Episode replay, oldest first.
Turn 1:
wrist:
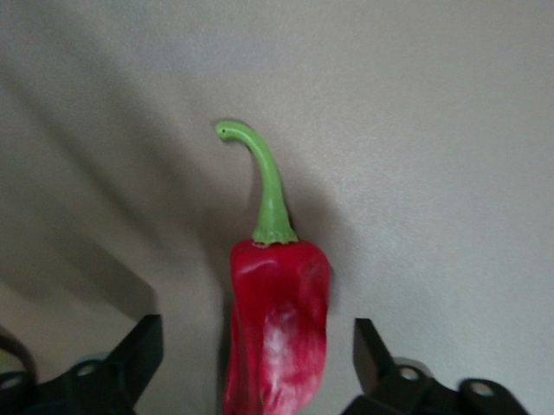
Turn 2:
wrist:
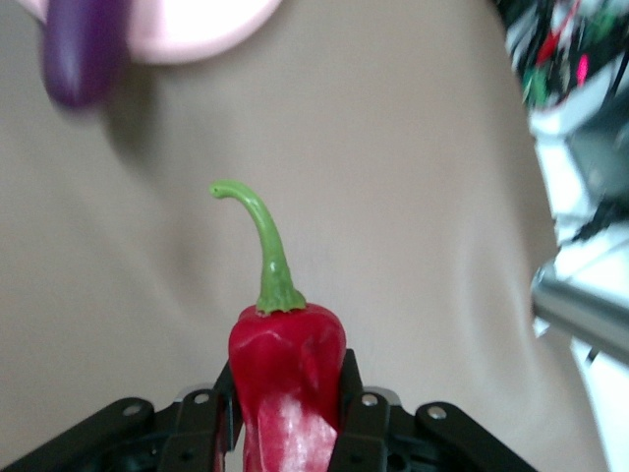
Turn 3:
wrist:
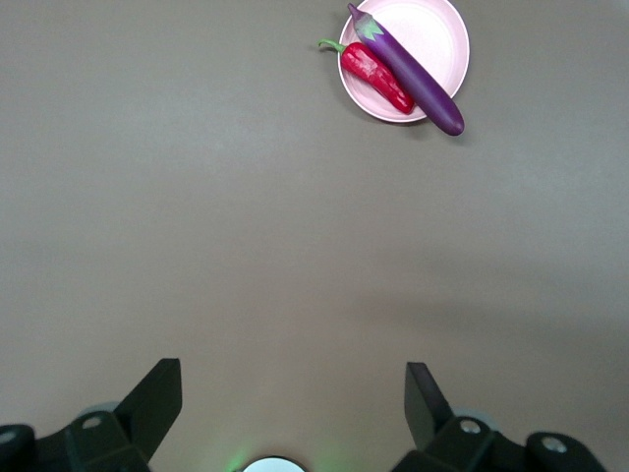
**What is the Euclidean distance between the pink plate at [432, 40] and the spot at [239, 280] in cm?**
50.1 cm

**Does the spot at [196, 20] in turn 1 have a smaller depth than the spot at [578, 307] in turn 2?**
yes

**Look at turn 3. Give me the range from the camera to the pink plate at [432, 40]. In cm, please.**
59.2 cm

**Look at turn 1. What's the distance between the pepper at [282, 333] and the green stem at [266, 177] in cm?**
5.7 cm

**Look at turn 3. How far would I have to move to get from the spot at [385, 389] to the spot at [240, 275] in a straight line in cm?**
33.0 cm

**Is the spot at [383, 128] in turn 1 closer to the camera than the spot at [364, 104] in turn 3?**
yes

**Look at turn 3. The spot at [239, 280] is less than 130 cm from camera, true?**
yes

